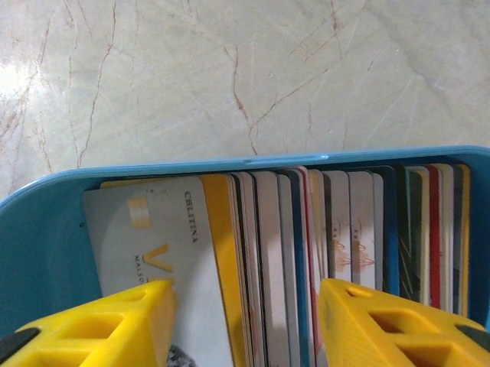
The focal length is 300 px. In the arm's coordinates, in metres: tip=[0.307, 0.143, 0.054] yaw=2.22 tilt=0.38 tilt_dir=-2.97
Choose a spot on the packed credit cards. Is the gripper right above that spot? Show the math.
Packed credit cards: at (306, 252)
Spot straight below the gripper: (238, 278)
Error right in the image ≈ 0.024 m
Error up in the image ≈ 0.009 m
Image right, in the arm's axes = (cos(yaw), sin(yaw)) = (cos(2.22), sin(2.22)) = (-0.605, 0.797)
Image up, in the arm's axes = (-sin(yaw), cos(yaw)) = (-0.797, -0.605)
Move = error right * image right + error up * image up = 0.024 * (-0.605, 0.797) + 0.009 * (-0.797, -0.605) = (-0.022, 0.014) m
New position = tip + move = (0.307, 0.143) + (-0.022, 0.014) = (0.285, 0.157) m
Distance to move = sqrt((-0.022)^2 + 0.014^2) = 0.026 m
Lined up (within 0.02 m)? 0.026 >= 0.02, so no
